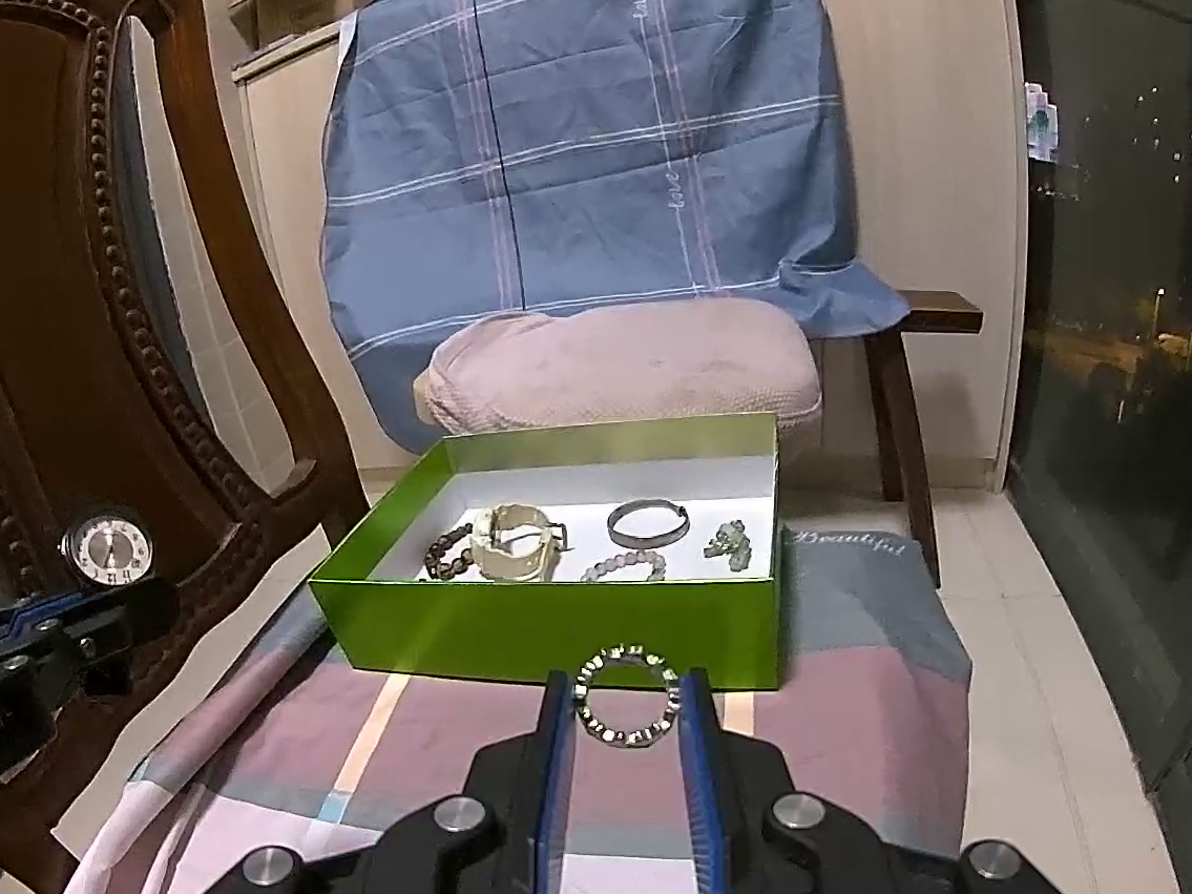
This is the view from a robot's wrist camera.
**Is the green box at pixel 713,620 skinnier than 60 centimeters? Reply YES or NO.**
YES.

**Is the blue checked cloth at pixel 562,126 a place that the green box at pixel 713,620 reaches by moving closer to the camera or farther from the camera?**
farther

**To reach the blue checked cloth at pixel 562,126, which is stationary, would the pink cushion at pixel 719,354 move closer to the camera or farther from the camera?**
farther

**Which vertical direction in the frame gets the pink cushion at pixel 719,354 over to the green box at pixel 713,620?**
down

**Tell me whether the pink cushion at pixel 719,354 needs to go down or up in the image to reach the blue checked cloth at pixel 562,126.**
up

